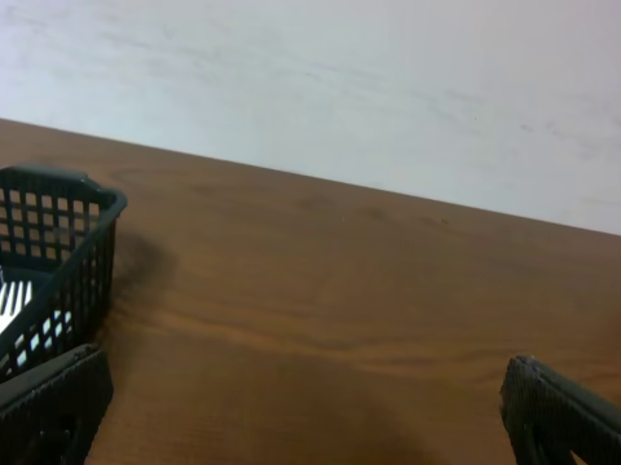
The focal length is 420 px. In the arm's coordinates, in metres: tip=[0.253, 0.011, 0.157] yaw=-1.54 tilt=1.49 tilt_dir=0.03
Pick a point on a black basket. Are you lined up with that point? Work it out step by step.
Black basket: at (5, 225)
Going straight down, the gripper lands: below the picture
Gap right in the picture: about -0.229 m
Gap up in the picture: about 0.224 m
Picture right, in the arm's axes = (cos(yaw), sin(yaw)) = (cos(-1.54), sin(-1.54)) = (0.031, -1.000)
Picture up, in the arm's axes = (-sin(yaw), cos(yaw)) = (1.000, 0.031)
Move = gap right * picture right + gap up * picture up = -0.229 * (0.031, -1.000) + 0.224 * (1.000, 0.031) = (0.217, 0.236) m
Goal = tip + move = (0.253, 0.011) + (0.217, 0.236) = (0.470, 0.247) m
Distance to move = sqrt(0.217^2 + 0.236^2) = 0.321 m
Lined up (within 0.02 m)? 0.321 >= 0.02, so no
